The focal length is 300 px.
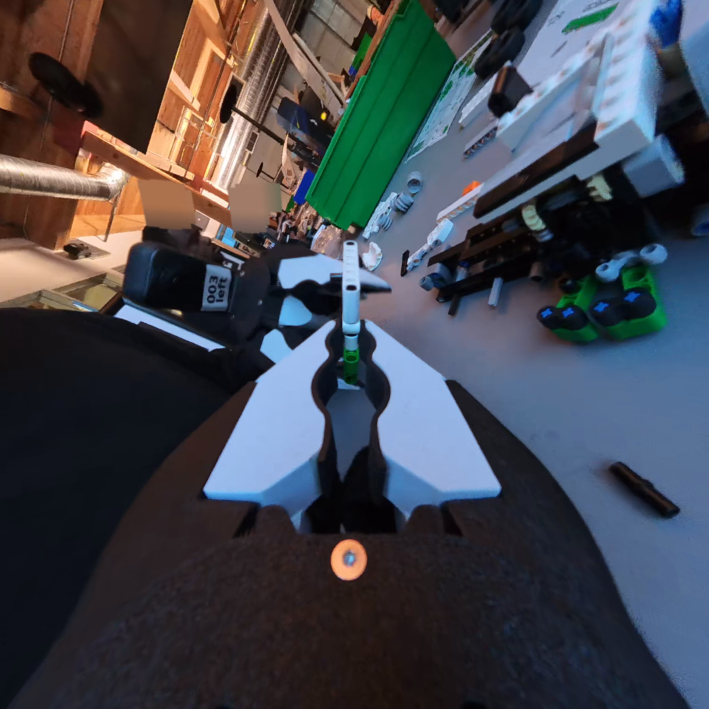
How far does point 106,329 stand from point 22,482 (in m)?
0.19

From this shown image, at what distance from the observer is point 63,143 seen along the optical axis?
2.94 meters

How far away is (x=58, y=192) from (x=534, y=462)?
3928mm

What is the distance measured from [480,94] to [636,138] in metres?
0.30

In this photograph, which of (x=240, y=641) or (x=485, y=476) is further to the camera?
(x=485, y=476)

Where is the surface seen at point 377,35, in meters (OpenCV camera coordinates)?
(0.220, -3.042, 2.838)

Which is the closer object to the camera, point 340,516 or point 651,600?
point 651,600

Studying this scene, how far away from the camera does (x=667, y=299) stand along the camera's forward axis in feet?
0.34

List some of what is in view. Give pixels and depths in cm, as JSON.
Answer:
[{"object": "green bin", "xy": [383, 115], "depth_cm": 43.9}, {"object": "black pin", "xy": [644, 495], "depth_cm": 8.5}, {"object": "green wheeled sub-assembly", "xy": [610, 307], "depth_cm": 9.8}]

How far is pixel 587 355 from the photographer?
118mm

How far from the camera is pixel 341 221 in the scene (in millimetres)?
493

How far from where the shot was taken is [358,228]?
1.794ft

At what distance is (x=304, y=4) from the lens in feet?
15.90

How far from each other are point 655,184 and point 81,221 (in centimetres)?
592.8

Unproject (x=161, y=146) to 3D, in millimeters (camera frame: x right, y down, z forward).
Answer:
(-3157, -3392, 4858)

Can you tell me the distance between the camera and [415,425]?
0.260 ft

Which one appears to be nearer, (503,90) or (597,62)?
(597,62)

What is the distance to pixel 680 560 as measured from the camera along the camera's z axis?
0.256 feet
